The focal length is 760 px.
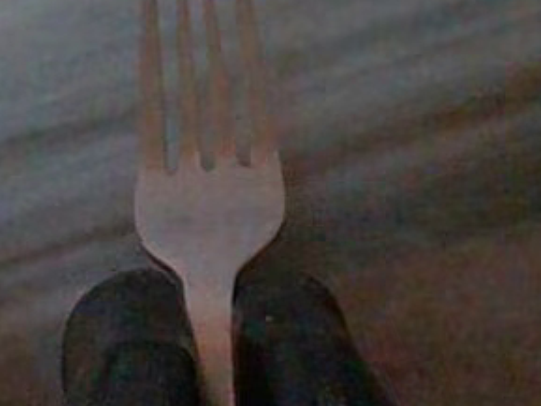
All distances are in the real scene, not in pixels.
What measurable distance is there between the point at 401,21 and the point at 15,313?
0.316ft

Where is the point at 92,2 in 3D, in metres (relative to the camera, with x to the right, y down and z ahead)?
(-0.046, -0.052, 0.194)

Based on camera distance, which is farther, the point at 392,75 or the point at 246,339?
the point at 392,75

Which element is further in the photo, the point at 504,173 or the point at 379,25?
the point at 379,25

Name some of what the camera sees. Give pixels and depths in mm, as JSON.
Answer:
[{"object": "silver fork", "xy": [203, 141], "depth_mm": 137}]

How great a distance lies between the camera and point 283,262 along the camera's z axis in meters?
0.120

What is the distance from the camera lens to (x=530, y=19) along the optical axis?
15.4cm

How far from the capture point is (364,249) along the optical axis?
0.120m

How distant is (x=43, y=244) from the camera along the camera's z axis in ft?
0.428

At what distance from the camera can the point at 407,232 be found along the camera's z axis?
121 mm

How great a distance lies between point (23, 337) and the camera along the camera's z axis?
11.6cm

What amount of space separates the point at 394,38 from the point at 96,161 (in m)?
0.064

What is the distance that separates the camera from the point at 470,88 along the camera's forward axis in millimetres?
143

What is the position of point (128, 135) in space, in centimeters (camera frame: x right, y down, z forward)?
(-2.8, -1.3, 14.8)

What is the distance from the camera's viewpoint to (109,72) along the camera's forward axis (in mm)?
168

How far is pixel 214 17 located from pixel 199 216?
0.205 feet

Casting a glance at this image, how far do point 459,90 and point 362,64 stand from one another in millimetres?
20
